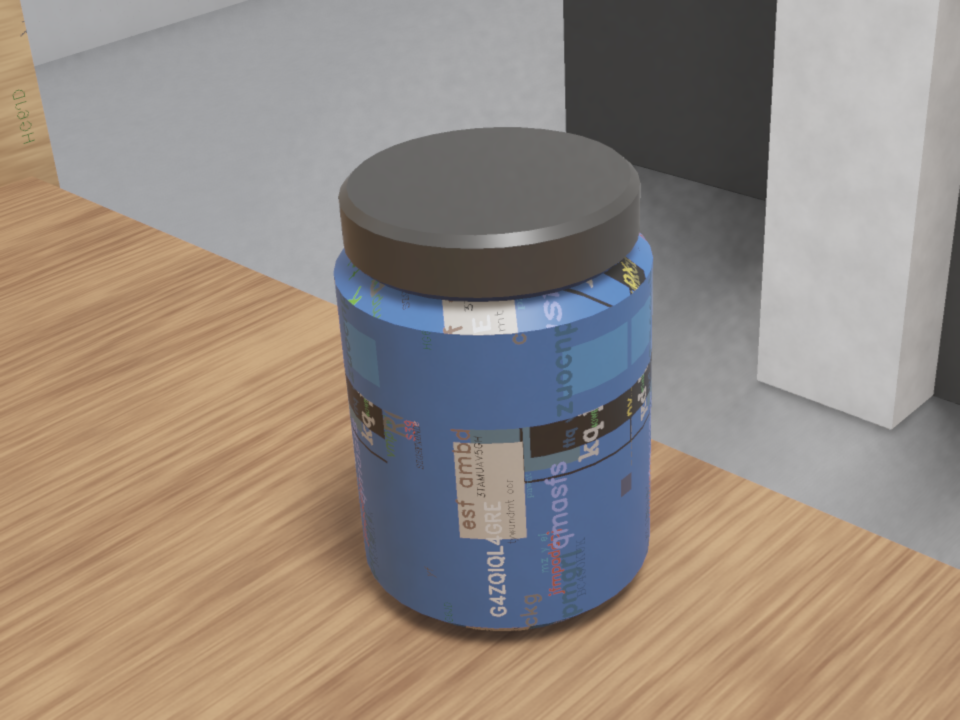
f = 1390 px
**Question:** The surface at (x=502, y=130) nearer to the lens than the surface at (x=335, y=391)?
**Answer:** Yes

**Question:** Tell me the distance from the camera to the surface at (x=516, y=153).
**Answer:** Looks like 31.5 cm.

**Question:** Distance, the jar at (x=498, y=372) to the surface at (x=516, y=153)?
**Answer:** That's roughly 5.7 cm.

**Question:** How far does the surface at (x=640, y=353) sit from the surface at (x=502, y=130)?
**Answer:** 6.5 cm or so.

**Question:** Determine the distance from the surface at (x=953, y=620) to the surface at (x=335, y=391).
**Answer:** Approximately 19.5 cm.

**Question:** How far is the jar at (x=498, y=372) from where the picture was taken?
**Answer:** Approximately 28.7 cm.

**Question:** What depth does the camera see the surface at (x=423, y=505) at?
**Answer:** 30.9 cm, roughly.

